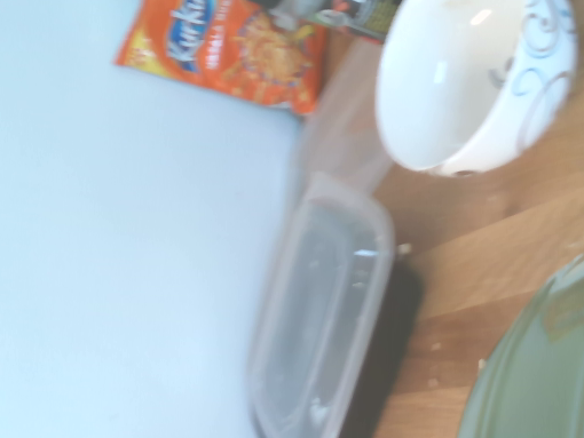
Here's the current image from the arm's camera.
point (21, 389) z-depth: 0.558 m
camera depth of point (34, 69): 0.656 m
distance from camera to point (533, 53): 0.353 m
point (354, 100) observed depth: 0.636 m
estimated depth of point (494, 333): 0.425 m
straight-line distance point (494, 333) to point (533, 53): 0.171 m
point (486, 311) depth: 0.435 m
